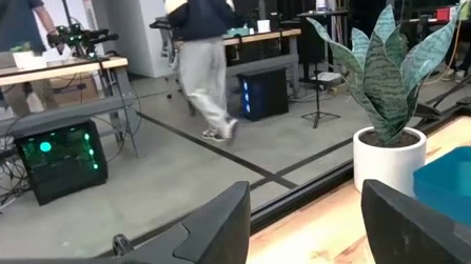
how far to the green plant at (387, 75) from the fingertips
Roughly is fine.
12 inches
